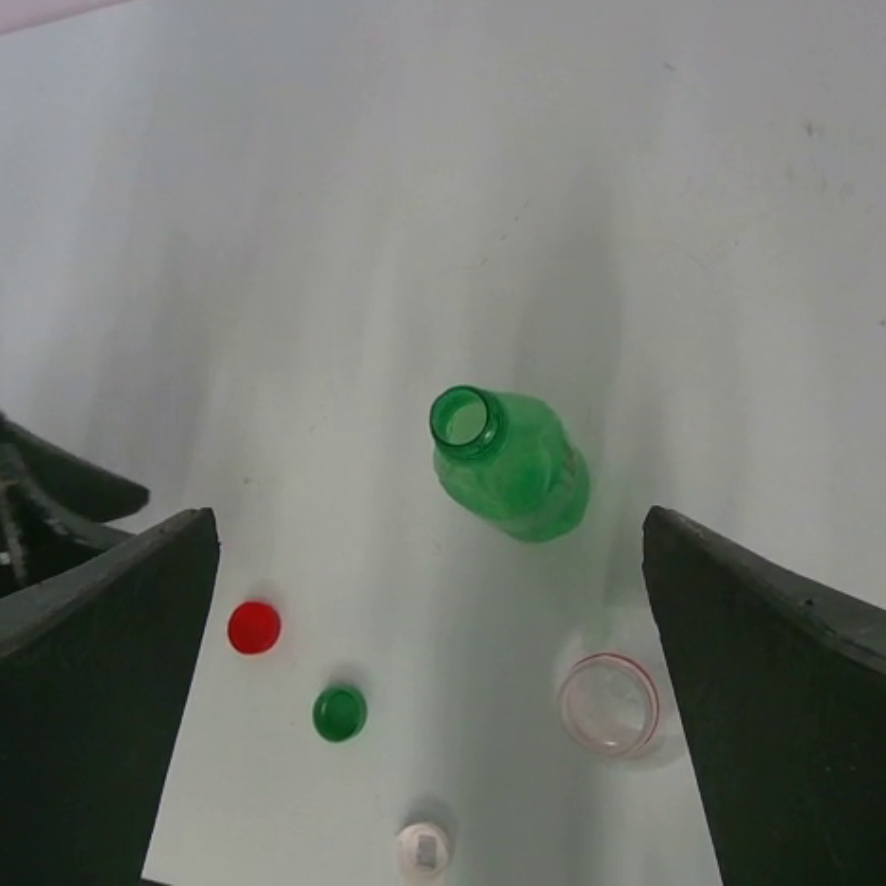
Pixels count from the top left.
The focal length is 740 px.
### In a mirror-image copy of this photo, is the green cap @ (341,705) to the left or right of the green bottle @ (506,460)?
right

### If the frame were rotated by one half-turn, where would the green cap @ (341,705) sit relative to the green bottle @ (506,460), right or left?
right

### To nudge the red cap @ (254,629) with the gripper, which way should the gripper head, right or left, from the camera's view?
left

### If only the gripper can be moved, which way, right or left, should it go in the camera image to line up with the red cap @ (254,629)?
left

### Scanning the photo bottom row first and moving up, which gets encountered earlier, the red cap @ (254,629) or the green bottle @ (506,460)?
the red cap

